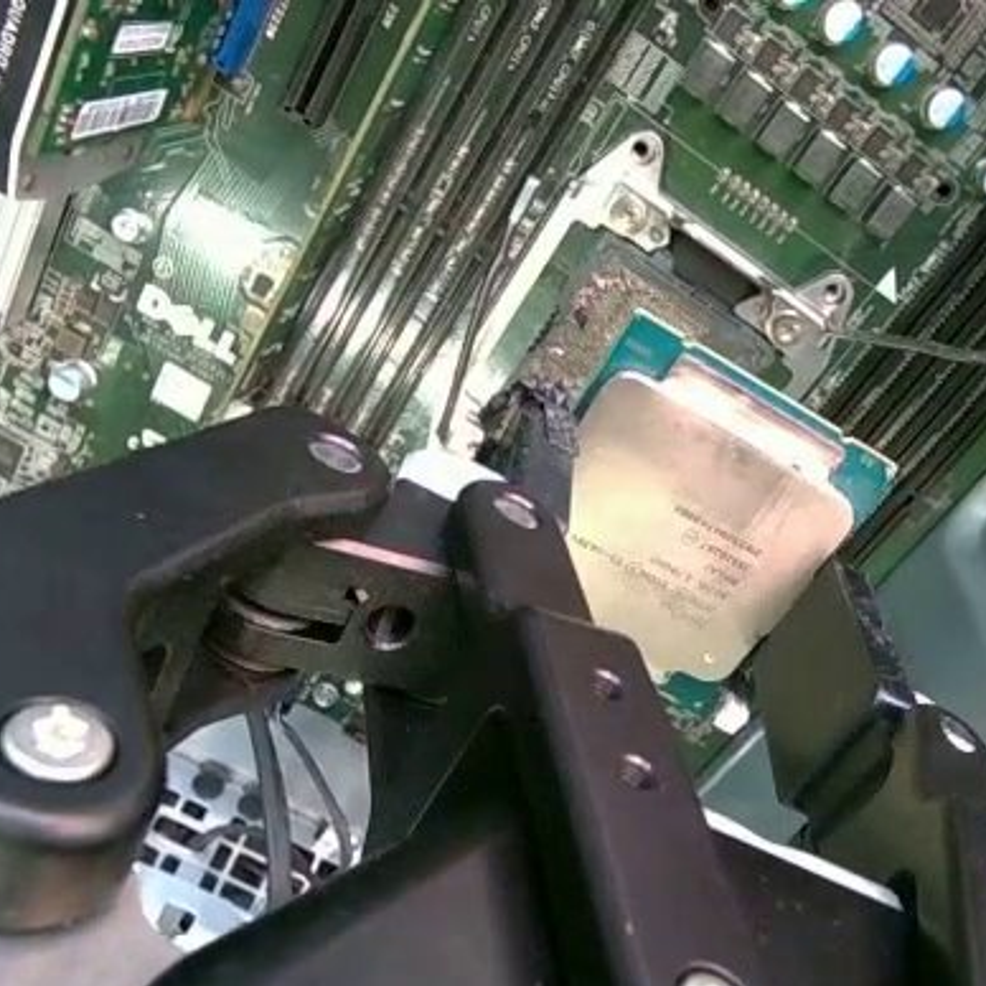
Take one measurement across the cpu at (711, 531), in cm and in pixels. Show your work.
Actual size ≈ 4.1 cm
Opposite edges: (578, 447), (802, 588)
Size in pixels = sqrt((802 - 578)^2 + (588 - 447)^2) = 265 px
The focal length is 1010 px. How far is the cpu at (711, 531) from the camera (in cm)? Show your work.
Distance = focal length * actual size / size in pixels = 1010 * 4.1 / 265 = 15.6 cm
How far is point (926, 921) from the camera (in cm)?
9.2
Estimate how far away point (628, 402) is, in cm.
14.1
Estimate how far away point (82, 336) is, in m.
0.25
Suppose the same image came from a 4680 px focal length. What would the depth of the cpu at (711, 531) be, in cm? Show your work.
Distance = focal length * actual size / size in pixels = 4680 * 4.1 / 265 = 72.4 cm
